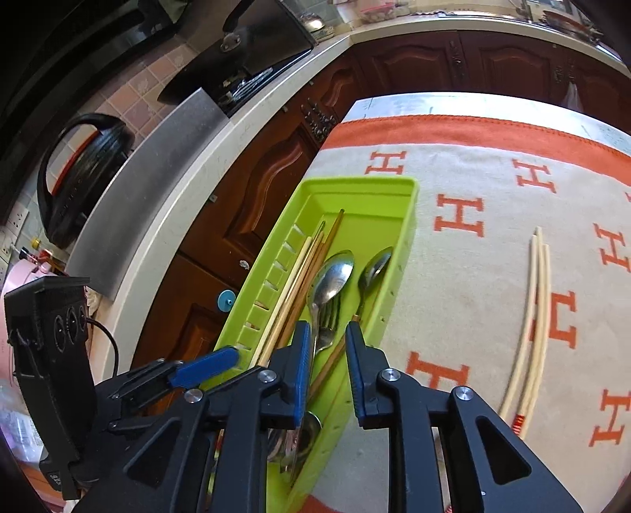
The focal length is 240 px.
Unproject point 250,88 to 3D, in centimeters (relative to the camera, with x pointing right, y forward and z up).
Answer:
(-19.2, 45.9, 46.1)

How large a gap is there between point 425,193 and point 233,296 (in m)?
0.32

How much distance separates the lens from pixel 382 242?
21.1 centimetres

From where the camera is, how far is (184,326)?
0.31m

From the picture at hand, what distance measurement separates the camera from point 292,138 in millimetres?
433

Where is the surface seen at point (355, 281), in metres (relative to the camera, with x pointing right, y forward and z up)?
(0.025, 0.203, -0.009)

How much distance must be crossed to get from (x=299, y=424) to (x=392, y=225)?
186 millimetres

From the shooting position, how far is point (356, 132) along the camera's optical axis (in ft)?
1.04

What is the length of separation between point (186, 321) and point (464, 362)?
1.143ft

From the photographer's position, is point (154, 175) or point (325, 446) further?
point (154, 175)

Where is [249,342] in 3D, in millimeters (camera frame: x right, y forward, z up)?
(-69, 204, -65)

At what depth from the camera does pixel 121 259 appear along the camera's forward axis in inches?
9.46

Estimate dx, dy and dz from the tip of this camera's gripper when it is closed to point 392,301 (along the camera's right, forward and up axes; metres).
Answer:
(0.048, 0.045, 0.014)

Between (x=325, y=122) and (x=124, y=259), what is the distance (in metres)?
0.51

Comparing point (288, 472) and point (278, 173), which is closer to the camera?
point (288, 472)

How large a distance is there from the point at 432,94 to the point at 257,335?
1.469ft

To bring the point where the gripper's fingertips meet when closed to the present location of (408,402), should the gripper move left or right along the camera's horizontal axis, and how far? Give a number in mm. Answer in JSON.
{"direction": "right", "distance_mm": 25}

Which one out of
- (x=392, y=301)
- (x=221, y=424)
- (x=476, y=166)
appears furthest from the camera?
(x=476, y=166)

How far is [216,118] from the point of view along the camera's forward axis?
322mm

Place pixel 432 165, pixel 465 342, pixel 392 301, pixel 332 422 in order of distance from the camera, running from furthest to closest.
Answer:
pixel 432 165 → pixel 392 301 → pixel 465 342 → pixel 332 422

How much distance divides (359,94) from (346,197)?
0.64 meters

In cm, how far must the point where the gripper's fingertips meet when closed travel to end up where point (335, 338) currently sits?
6.1

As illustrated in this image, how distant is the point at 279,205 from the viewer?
44.2cm

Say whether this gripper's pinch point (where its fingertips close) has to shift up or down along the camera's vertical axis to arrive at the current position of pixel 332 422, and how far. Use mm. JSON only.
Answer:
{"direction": "down", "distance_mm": 51}

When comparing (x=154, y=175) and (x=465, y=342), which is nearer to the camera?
(x=465, y=342)

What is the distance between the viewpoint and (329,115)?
0.51 meters

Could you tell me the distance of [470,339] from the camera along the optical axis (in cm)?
14.4
